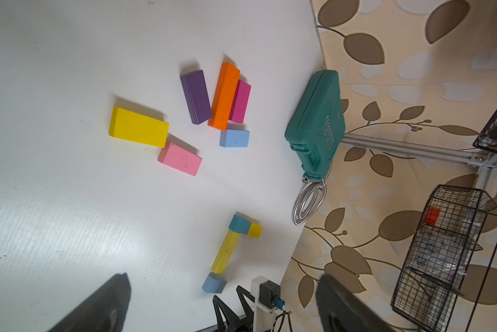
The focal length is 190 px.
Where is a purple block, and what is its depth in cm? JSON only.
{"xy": [194, 84], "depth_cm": 25.2}
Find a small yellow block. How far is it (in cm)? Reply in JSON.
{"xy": [132, 126], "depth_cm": 21.2}
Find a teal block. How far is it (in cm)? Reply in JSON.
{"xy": [240, 224], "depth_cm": 41.8}
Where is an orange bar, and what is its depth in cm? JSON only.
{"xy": [228, 78], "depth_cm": 28.7}
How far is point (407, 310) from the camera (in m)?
0.54
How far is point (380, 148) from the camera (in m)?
0.76
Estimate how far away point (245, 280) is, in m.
0.54
